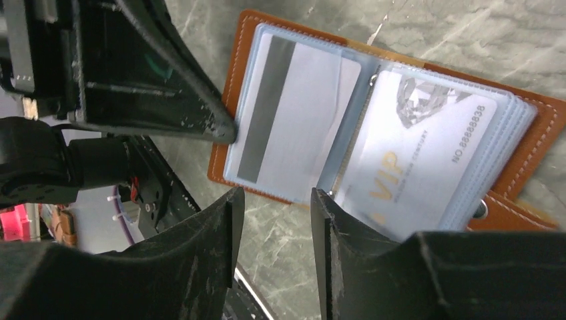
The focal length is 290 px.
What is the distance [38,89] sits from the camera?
0.453 ft

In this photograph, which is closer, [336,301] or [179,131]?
[336,301]

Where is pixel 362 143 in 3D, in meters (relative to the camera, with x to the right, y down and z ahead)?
(0.039, -0.008, 0.150)

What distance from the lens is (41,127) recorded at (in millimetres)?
300

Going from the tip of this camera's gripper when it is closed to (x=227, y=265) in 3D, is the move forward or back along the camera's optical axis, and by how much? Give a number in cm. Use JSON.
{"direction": "back", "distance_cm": 3.8}

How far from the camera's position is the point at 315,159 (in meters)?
0.164

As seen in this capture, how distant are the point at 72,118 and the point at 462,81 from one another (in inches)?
7.51

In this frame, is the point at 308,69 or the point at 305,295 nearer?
the point at 308,69

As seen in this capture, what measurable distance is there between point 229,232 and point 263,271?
141 millimetres

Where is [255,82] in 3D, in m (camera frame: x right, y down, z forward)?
(-0.018, -0.041, 0.155)

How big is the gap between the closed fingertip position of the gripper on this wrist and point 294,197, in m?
0.026

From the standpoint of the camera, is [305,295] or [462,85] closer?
[462,85]

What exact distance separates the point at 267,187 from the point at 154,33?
4.02 inches

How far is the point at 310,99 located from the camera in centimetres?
15.4

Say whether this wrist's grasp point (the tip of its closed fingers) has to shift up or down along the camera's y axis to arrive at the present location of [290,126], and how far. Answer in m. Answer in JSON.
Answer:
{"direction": "up", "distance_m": 0.037}

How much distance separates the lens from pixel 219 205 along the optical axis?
0.117 metres

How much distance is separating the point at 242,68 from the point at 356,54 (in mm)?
61

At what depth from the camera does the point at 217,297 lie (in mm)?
96

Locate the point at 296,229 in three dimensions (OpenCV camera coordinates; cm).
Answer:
(0.6, 5.2, 21.0)

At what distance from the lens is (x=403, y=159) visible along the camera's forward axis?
0.444 ft

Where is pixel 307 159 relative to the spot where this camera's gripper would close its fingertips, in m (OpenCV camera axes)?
(0.017, -0.018, 0.016)

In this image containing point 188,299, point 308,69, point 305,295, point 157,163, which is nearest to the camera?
point 188,299

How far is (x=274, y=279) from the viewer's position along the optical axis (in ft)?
0.762

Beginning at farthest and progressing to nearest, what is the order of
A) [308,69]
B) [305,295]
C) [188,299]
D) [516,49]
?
[305,295] → [308,69] → [516,49] → [188,299]

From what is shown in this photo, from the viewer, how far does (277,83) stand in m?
0.153

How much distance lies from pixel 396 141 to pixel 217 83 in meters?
0.172

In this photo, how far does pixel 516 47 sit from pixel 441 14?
3.5cm
